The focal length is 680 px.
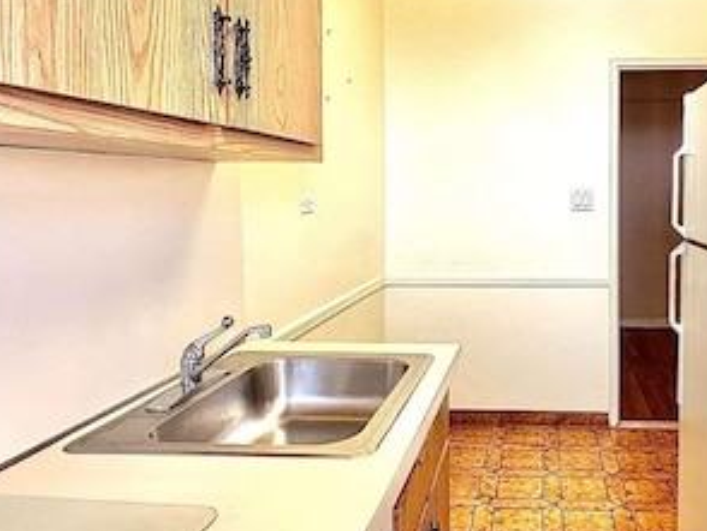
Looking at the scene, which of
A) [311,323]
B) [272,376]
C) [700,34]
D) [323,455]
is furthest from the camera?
[700,34]

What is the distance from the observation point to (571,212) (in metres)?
3.43

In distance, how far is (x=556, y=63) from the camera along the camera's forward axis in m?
3.34

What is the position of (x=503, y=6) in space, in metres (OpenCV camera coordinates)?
(0.79, -1.37, 3.37)

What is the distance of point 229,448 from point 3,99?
2.24 ft

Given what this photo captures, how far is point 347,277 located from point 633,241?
3767 millimetres

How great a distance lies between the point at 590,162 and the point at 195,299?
2.33 m

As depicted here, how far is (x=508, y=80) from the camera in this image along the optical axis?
3421 millimetres

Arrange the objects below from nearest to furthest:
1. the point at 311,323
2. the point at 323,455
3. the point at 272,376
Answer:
the point at 323,455 → the point at 272,376 → the point at 311,323

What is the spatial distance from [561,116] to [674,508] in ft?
6.36

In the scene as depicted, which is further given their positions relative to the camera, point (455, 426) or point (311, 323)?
point (455, 426)

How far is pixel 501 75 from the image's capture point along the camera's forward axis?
11.2 ft

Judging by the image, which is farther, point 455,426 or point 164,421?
point 455,426

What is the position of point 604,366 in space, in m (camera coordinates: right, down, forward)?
(1.35, 0.54, 3.48)

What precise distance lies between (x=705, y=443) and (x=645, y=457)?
1.49m

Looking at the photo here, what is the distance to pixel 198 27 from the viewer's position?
3.71 ft

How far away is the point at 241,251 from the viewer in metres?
2.02

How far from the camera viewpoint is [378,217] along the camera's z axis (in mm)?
3559

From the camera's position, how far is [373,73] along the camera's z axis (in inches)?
135

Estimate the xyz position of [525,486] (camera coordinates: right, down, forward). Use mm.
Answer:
(758, 948, 2921)

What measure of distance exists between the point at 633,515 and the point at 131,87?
2.46m

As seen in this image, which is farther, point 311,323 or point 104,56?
point 311,323

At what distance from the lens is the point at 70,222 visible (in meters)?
1.36
